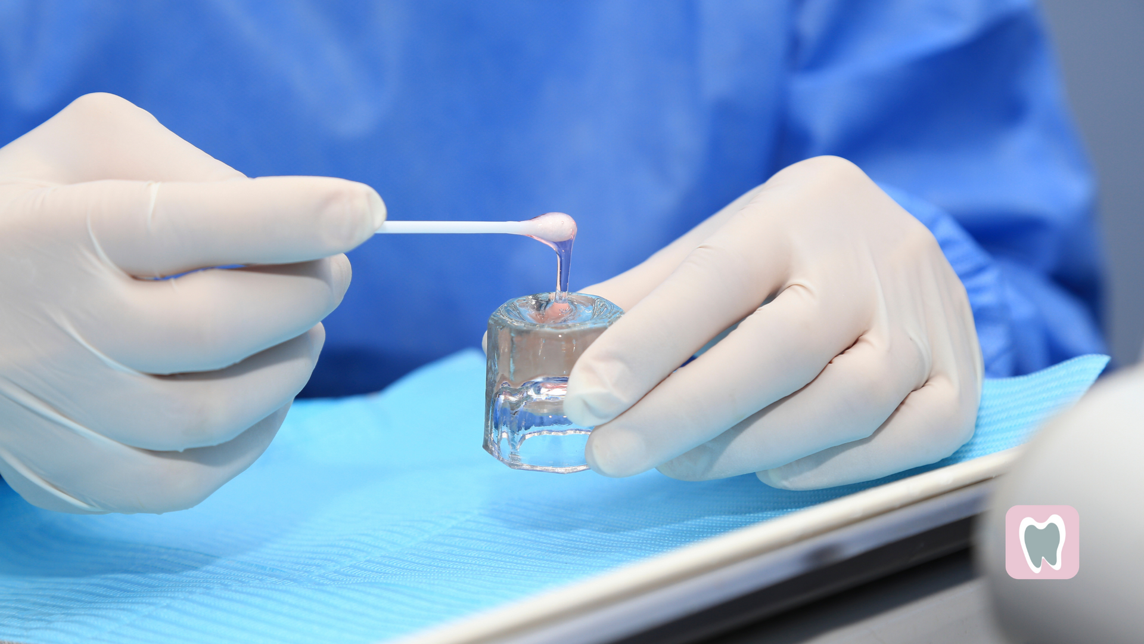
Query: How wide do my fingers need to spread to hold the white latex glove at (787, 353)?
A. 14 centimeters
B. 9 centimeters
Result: B. 9 centimeters
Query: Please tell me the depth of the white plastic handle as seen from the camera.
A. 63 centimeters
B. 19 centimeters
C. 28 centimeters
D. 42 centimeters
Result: B. 19 centimeters
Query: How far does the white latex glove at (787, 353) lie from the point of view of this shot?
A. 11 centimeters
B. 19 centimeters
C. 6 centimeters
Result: B. 19 centimeters
